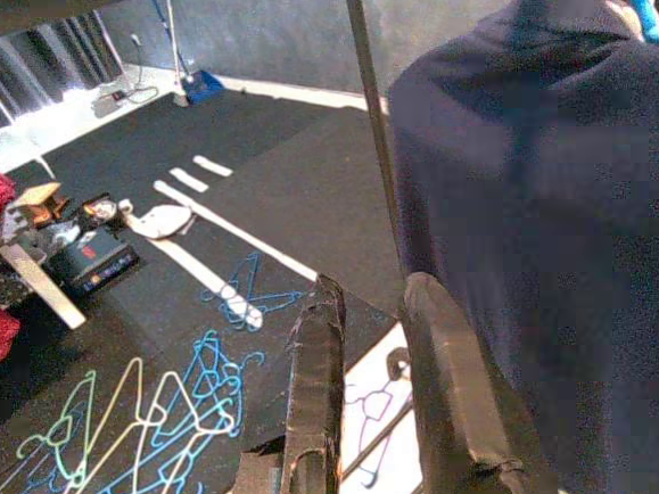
From the viewpoint of this photo, point [180, 474] is 91.4 centimetres away.
From the viewpoint of this photo, point [442, 232] is 35.4 centimetres away.
From the viewpoint of this photo, point [517, 132] is 26.6 centimetres away.
